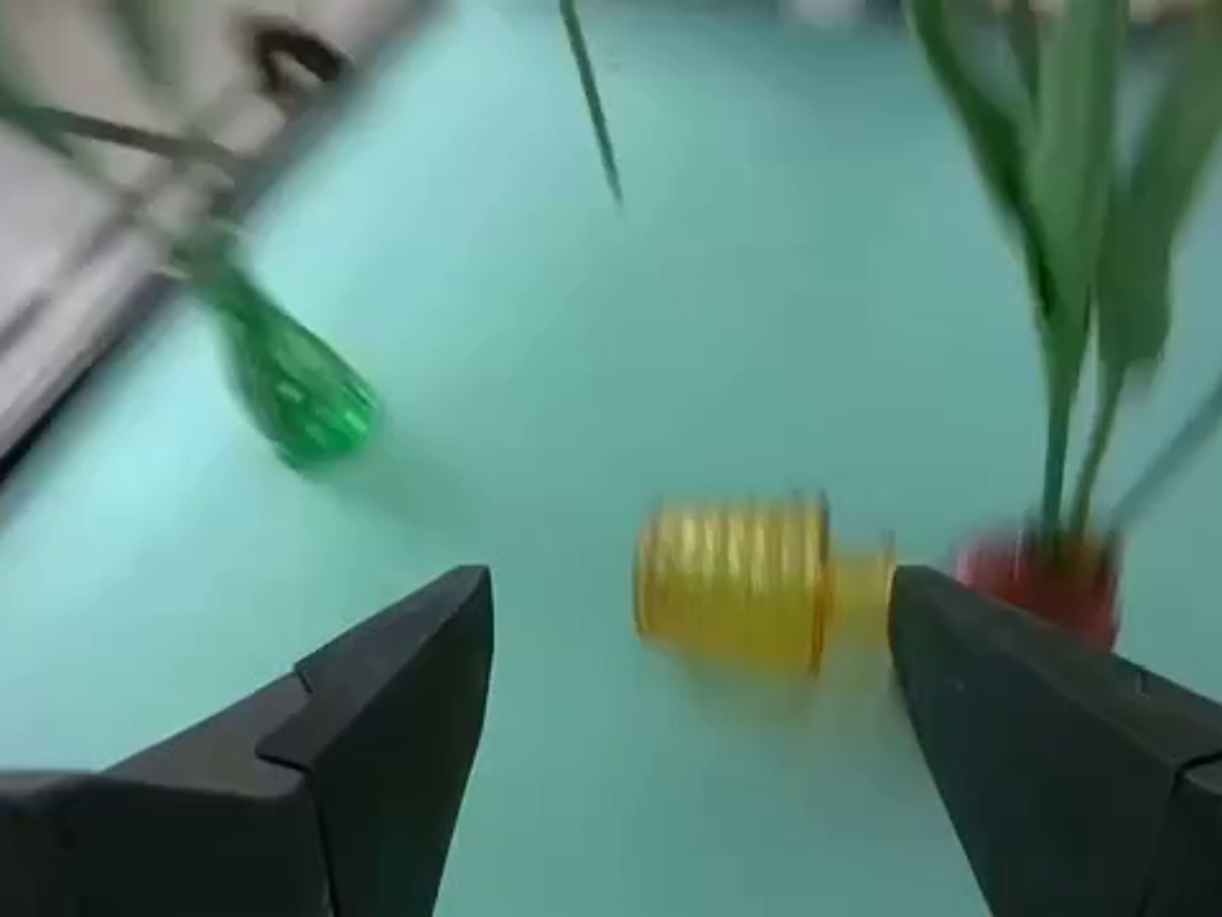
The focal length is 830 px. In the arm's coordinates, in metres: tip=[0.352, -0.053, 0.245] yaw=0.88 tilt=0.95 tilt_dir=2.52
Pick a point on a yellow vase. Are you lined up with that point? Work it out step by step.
Yellow vase: at (754, 594)
Going straight down, the gripper lands at: (719, 884)
Gap right in the image ~ 0.018 m
Gap up in the image ~ 0.080 m
Image right, in the arm's axes = (cos(yaw), sin(yaw)) = (cos(0.88), sin(0.88)) = (0.637, 0.771)
Image up, in the arm's axes = (-sin(yaw), cos(yaw)) = (-0.771, 0.637)
Move = gap right * image right + gap up * image up = 0.018 * (0.637, 0.771) + 0.080 * (-0.771, 0.637) = (-0.050, 0.065) m
Goal = tip + move = (0.352, -0.053) + (-0.050, 0.065) = (0.302, 0.012) m
Distance to move = sqrt((-0.050)**2 + 0.065**2) = 0.082 m
Lined up (within 0.02 m)? 0.082 >= 0.02, so no
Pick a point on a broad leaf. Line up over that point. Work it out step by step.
Broad leaf: at (1177, 166)
Going straight down, the gripper lands at: (719, 884)
Gap right in the image ~ 0.106 m
Gap up in the image ~ 0.104 m
Image right, in the arm's axes = (cos(yaw), sin(yaw)) = (cos(0.88), sin(0.88)) = (0.637, 0.771)
Image up, in the arm's axes = (-sin(yaw), cos(yaw)) = (-0.771, 0.637)
Move = gap right * image right + gap up * image up = 0.106 * (0.637, 0.771) + 0.104 * (-0.771, 0.637) = (-0.013, 0.148) m
Goal = tip + move = (0.352, -0.053) + (-0.013, 0.148) = (0.339, 0.095) m
Distance to move = sqrt((-0.013)**2 + 0.148**2) = 0.149 m
Already lined up (within 0.02 m)? 0.149 >= 0.02, so no
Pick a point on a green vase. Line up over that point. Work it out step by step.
Green vase: at (306, 396)
Going straight down, the gripper lands at: (719, 884)
Gap right in the image ~ -0.195 m
Gap up in the image ~ 0.218 m
Image right, in the arm's axes = (cos(yaw), sin(yaw)) = (cos(0.88), sin(0.88)) = (0.637, 0.771)
Image up, in the arm's axes = (-sin(yaw), cos(yaw)) = (-0.771, 0.637)
Move = gap right * image right + gap up * image up = -0.195 * (0.637, 0.771) + 0.218 * (-0.771, 0.637) = (-0.292, -0.011) m
Goal = tip + move = (0.352, -0.053) + (-0.292, -0.011) = (0.060, -0.064) m
Distance to move = sqrt((-0.292)**2 + (-0.011)**2) = 0.292 m
Already lined up (within 0.02 m)? 0.292 >= 0.02, so no
